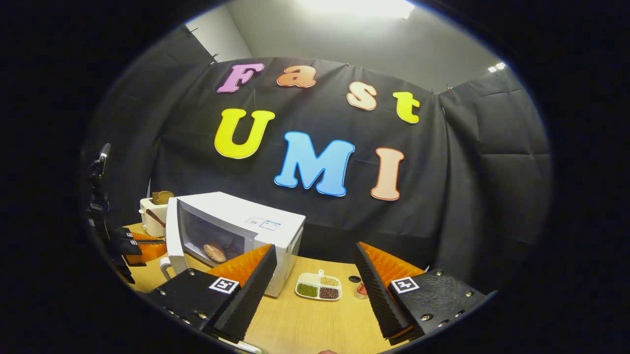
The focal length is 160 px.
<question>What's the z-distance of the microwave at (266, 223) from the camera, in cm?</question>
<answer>Around 40.4 centimetres.</answer>
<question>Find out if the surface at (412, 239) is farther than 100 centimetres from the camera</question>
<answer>Nope.</answer>
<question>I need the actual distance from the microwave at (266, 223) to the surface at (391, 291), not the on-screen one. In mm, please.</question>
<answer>Just about 393 millimetres.</answer>
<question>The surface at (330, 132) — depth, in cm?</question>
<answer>73.9 centimetres or so.</answer>
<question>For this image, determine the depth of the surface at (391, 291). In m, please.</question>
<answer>It's 0.061 metres away.</answer>
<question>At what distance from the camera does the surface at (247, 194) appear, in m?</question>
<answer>Looks like 0.728 metres.</answer>
